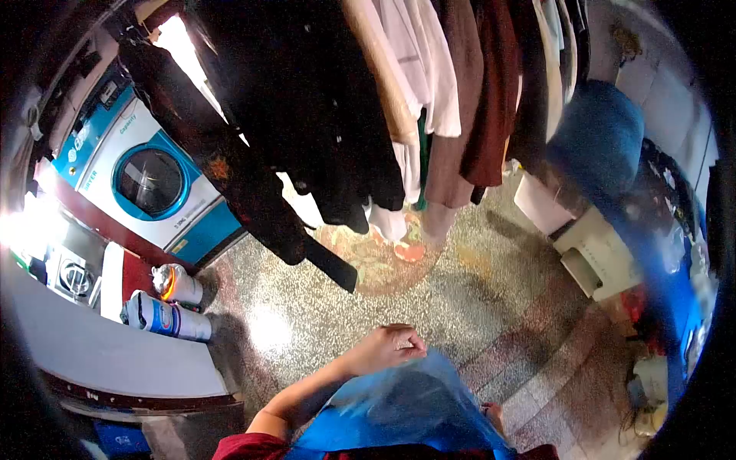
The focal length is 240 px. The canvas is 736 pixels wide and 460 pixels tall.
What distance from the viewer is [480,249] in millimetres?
1460

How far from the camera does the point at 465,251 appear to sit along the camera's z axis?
147.5 centimetres

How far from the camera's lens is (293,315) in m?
1.508

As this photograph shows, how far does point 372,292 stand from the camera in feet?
4.893

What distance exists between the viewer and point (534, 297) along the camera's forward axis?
1.220 meters

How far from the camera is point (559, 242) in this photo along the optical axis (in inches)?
50.03

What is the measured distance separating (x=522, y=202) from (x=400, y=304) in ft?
3.814

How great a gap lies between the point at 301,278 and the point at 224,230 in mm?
953

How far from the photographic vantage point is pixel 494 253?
143.7 cm

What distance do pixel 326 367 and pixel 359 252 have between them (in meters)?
1.345

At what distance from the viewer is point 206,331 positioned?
148.9cm

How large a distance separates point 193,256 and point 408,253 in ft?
5.920

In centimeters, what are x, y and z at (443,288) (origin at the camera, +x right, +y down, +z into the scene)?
(50.0, 43.3, 141.7)

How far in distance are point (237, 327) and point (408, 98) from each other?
193.8cm

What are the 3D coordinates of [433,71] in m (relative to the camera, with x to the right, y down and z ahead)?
(0.123, -0.271, 0.354)

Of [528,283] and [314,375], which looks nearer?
[314,375]

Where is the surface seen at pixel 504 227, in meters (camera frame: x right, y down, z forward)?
(1.016, 0.048, 1.521)

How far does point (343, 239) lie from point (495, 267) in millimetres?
1105

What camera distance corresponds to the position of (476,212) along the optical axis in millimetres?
1618
